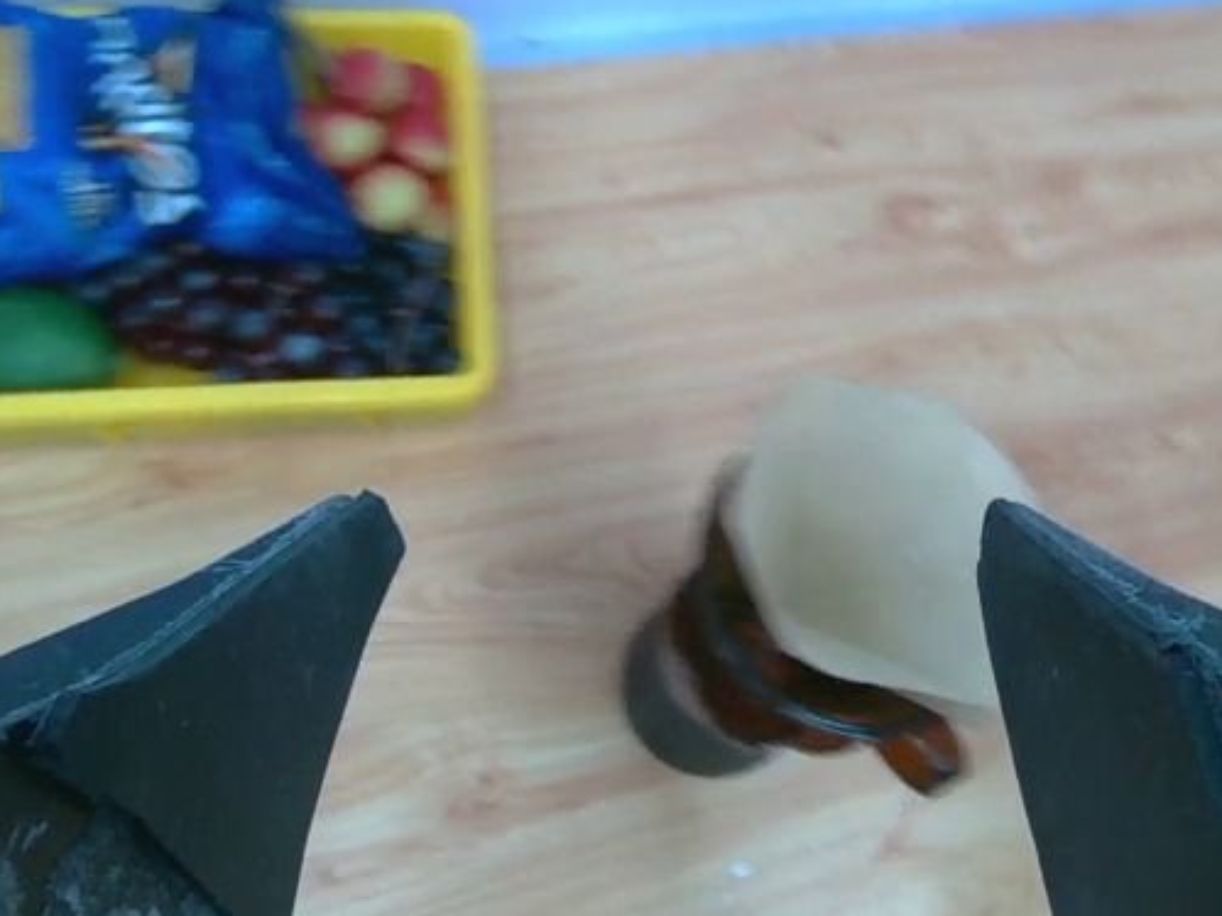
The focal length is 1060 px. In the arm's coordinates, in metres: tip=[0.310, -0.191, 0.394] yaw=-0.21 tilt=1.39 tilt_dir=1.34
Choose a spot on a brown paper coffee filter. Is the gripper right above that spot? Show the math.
Brown paper coffee filter: pixel (868, 486)
Where the gripper would land: (560, 827)
Gap right in the image ≈ 0.086 m
Gap up in the image ≈ 0.084 m
Image right, in the arm's axes = (cos(yaw), sin(yaw)) = (cos(-0.21), sin(-0.21)) = (0.978, -0.208)
Image up, in the arm's axes = (-sin(yaw), cos(yaw)) = (0.208, 0.978)
Move = gap right × image right + gap up × image up = 0.086 × (0.978, -0.208) + 0.084 × (0.208, 0.978) = (0.102, 0.064) m
Target = tip + move = (0.310, -0.191) + (0.102, 0.064) = (0.412, -0.127) m
Length of the move = √(0.102² + 0.064²) = 0.120 m
Lined up (within 0.02 m)? 0.120 ≥ 0.02, so no
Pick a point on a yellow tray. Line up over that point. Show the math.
Yellow tray: pixel (162, 397)
Where the gripper would land: (560, 827)
Gap right in the image ≈ -0.195 m
Gap up in the image ≈ 0.169 m
Image right, in the arm's axes = (cos(yaw), sin(yaw)) = (cos(-0.21), sin(-0.21)) = (0.978, -0.208)
Image up, in the arm's axes = (-sin(yaw), cos(yaw)) = (0.208, 0.978)
Move = gap right × image right + gap up × image up = -0.195 × (0.978, -0.208) + 0.169 × (0.208, 0.978) = (-0.156, 0.206) m
Target = tip + move = (0.310, -0.191) + (-0.156, 0.206) = (0.154, 0.015) m
Length of the move = √((-0.156)² + 0.206²) = 0.258 m
Lined up before the move (within 0.02 m)? 0.258 ≥ 0.02, so no
